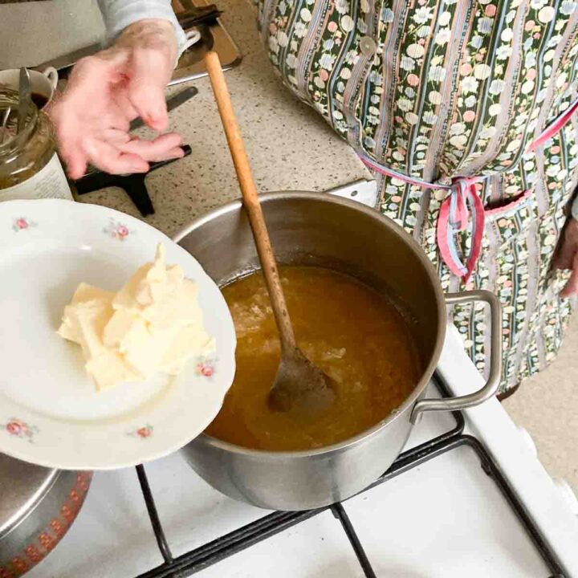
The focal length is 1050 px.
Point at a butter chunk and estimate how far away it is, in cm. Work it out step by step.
Location: (137, 325)
Edges: (62, 336), (200, 307)
Size in pixels = √((200 - 62)² + (336 - 307)²) = 141 px
Physical size ≈ 8.8 cm
Distance from the camera = focal length · physical size / size in pixels = 1050 · 8.8 / 141 = 65.5 cm
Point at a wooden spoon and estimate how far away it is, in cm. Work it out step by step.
Location: (295, 365)
Edges: (211, 50), (311, 417)
Size in pixels = √((311 - 211)² + (417 - 50)²) = 380 px
Physical size ≈ 28.2 cm
Distance from the camera = focal length · physical size / size in pixels = 1050 · 28.2 / 380 = 77.9 cm
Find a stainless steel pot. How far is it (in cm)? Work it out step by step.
Location: (369, 265)
Edges: (316, 506), (340, 200)
Size in pixels = √((340 - 316)² + (506 - 200)²) = 307 px
Physical size ≈ 23.3 cm
Distance from the camera = focal length · physical size / size in pixels = 1050 · 23.3 / 307 = 79.7 cm
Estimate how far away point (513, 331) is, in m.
1.230
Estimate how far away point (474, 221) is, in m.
1.023
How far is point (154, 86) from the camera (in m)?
0.784
